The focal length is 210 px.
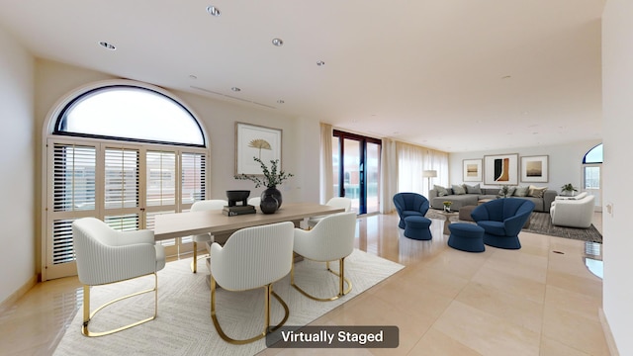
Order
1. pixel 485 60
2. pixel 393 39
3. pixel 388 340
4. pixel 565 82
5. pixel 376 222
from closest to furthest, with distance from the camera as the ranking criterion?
1. pixel 388 340
2. pixel 393 39
3. pixel 485 60
4. pixel 565 82
5. pixel 376 222

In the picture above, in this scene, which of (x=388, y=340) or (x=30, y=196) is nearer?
(x=388, y=340)

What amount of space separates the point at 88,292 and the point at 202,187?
1979mm

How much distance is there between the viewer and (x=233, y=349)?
57.5 inches

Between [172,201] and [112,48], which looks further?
[172,201]

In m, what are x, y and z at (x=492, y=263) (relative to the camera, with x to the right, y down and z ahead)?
(2.39, 1.16, 2.82)

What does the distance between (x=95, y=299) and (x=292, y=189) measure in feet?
10.5

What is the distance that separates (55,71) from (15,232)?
74.1 inches

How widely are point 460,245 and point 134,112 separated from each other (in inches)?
211

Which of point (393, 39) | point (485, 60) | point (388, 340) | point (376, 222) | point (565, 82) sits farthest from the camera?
point (376, 222)

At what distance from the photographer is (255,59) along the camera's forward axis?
2.39 metres

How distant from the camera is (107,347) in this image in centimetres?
149

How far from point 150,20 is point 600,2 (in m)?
3.63

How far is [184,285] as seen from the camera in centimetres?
232

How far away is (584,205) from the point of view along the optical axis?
4531 mm

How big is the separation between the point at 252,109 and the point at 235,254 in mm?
3322

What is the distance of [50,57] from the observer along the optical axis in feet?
7.77

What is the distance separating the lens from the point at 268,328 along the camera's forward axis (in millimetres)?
1620

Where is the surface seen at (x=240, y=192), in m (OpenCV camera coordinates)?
(-0.83, 0.16, 2.26)

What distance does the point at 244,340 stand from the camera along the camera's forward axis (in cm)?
153

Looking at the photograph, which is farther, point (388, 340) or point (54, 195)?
point (54, 195)

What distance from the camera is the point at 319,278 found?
2477 millimetres

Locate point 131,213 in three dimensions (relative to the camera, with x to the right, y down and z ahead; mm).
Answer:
(-2583, 489, 2887)
